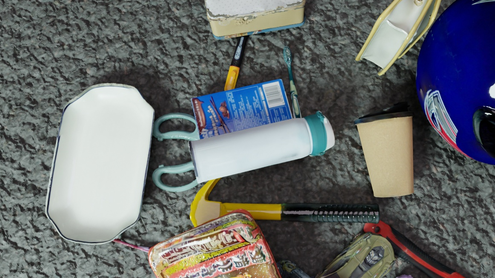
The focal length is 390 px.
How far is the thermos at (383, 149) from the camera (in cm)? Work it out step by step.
Edge pixels: (381, 110), (403, 195)
Real size parallel to the image plane ≈ 14.0 cm
Size in pixels = √((403 − 381)² + (195 − 110)²) = 88 px
Depth = focal length × real size / size in pixels = 390 × 14.0 / 88 = 62.0 cm
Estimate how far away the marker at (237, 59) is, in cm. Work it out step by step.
Edge pixels: (242, 36), (229, 89)
Real size parallel to the image plane ≈ 9.7 cm
Size in pixels = √((242 − 229)² + (89 − 36)²) = 55 px
Depth = focal length × real size / size in pixels = 390 × 9.7 / 55 = 68.8 cm
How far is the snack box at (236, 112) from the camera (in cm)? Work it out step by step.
Edge pixels: (195, 118), (287, 97)
Real size parallel to the image plane ≈ 15.8 cm
Size in pixels = √((287 − 195)² + (118 − 97)²) = 94 px
Depth = focal length × real size / size in pixels = 390 × 15.8 / 94 = 65.6 cm
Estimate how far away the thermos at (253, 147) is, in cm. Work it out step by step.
Edge pixels: (192, 162), (332, 130)
Real size parallel to the image plane ≈ 22.5 cm
Size in pixels = √((332 − 192)² + (162 − 130)²) = 144 px
Depth = focal length × real size / size in pixels = 390 × 22.5 / 144 = 60.9 cm
